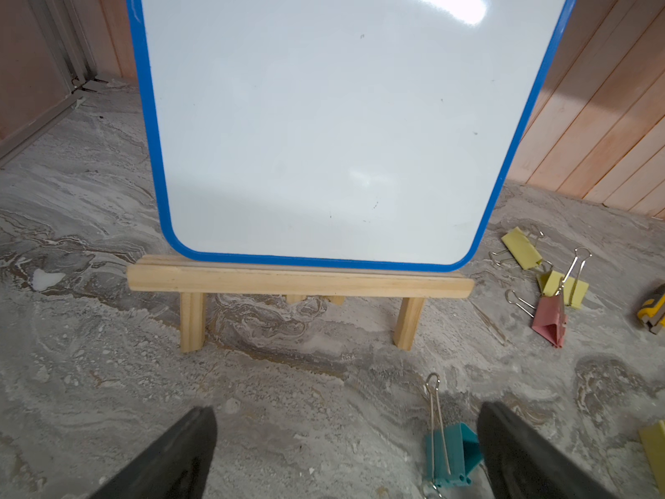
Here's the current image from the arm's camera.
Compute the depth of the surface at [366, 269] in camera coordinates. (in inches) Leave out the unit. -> 7.5
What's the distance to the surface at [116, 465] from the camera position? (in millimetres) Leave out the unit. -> 173
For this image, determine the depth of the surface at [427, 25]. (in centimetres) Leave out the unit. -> 13.5
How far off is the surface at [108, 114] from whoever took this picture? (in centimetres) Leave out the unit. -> 36.6
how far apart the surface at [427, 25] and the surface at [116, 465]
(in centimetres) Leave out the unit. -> 28.7
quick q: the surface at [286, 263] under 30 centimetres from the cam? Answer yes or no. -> yes
